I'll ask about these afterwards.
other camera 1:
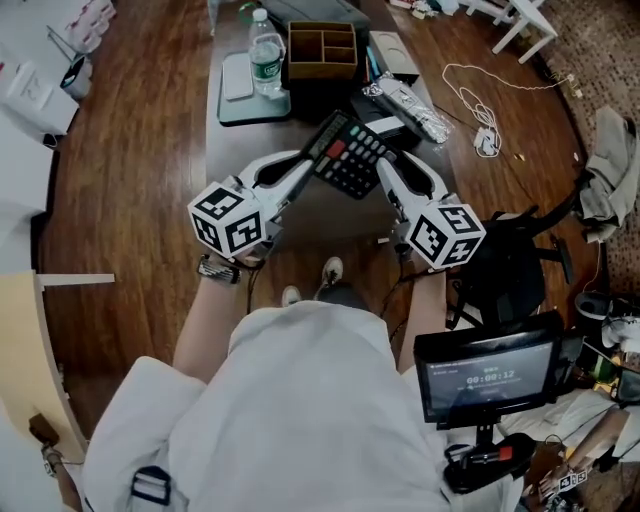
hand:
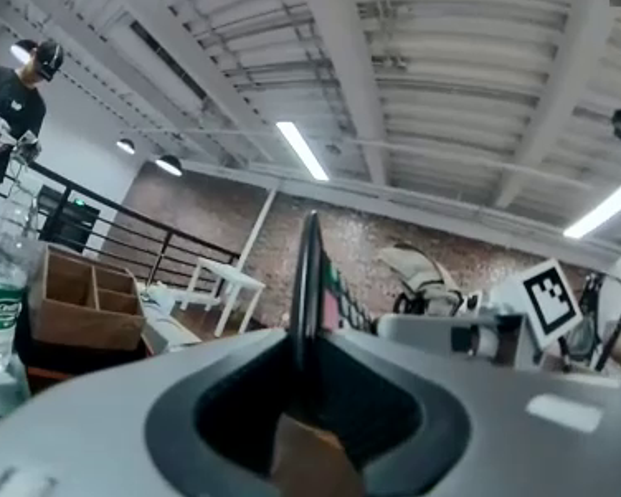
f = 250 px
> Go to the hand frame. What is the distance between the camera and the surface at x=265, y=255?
4.27 m
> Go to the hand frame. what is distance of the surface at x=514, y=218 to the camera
2.58 m
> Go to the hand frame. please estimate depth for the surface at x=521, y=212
2.88 m
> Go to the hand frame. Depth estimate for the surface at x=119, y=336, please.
0.37 m
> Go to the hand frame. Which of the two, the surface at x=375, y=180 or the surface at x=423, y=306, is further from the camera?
The surface at x=375, y=180
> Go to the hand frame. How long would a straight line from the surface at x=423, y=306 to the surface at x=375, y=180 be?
2.88 m
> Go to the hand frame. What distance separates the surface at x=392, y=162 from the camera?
3.29 m
